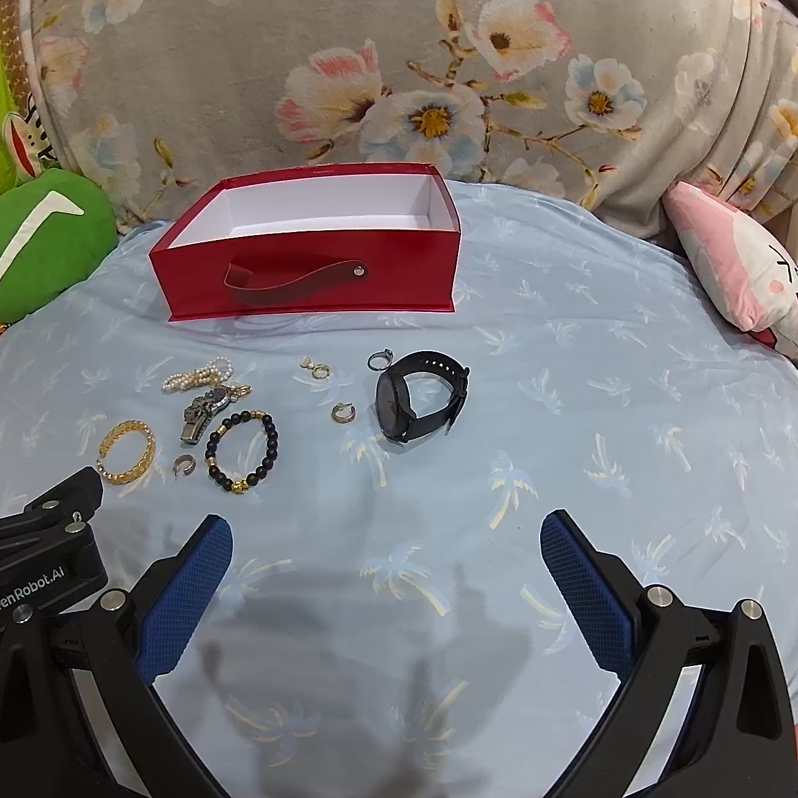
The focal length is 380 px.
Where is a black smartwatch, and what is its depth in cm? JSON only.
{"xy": [401, 425], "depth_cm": 25.5}
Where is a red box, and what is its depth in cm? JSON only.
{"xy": [336, 236], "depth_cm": 32.4}
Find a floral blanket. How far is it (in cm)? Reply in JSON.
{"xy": [411, 89], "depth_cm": 44.8}
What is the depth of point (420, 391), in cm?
30.8
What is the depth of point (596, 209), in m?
0.579
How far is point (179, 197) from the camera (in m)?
0.566
